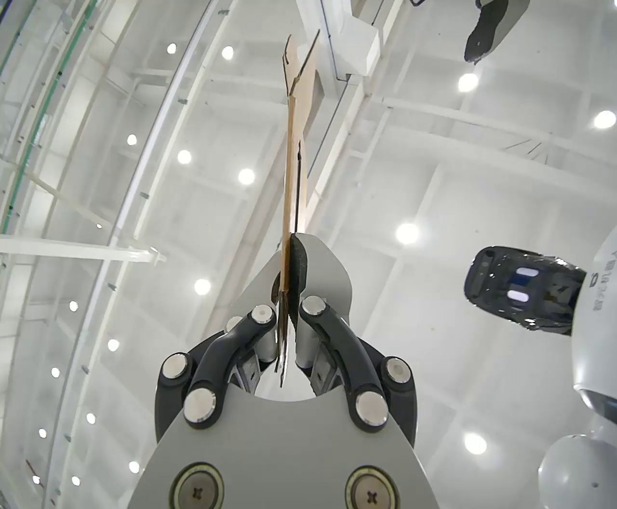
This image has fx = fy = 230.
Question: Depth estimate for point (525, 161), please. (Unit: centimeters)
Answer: 256 cm

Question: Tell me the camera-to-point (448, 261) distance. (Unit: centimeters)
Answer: 306 cm

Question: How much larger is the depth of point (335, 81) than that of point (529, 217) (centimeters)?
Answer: 63 cm

